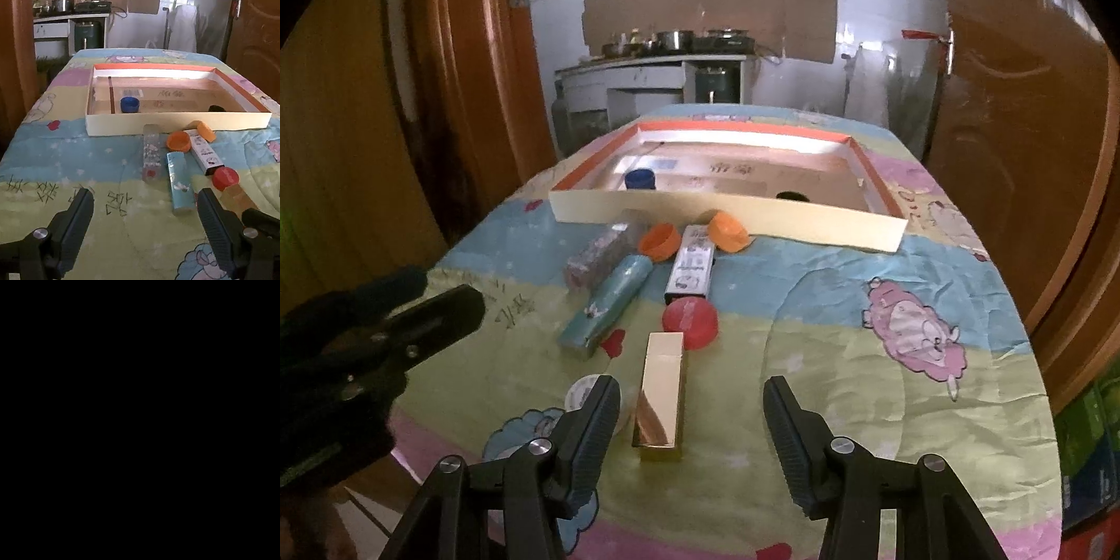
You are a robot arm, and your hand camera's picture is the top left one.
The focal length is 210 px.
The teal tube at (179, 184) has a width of 2.1cm.
